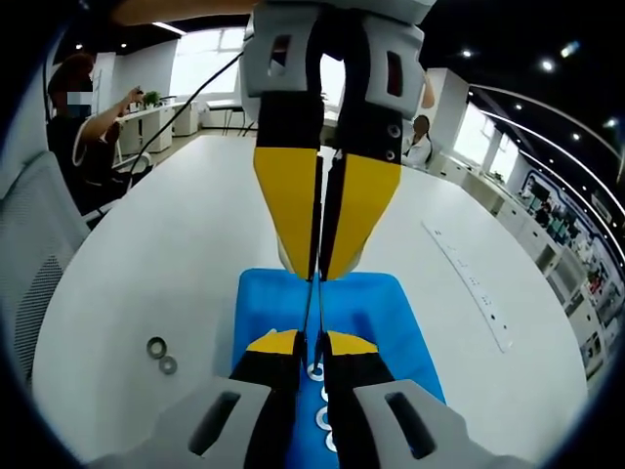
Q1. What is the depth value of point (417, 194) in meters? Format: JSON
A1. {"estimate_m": 0.500}

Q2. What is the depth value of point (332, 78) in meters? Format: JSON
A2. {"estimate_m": 3.012}

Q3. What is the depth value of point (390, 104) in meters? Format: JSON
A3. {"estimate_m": 0.061}

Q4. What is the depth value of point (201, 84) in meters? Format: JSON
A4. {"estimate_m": 2.954}

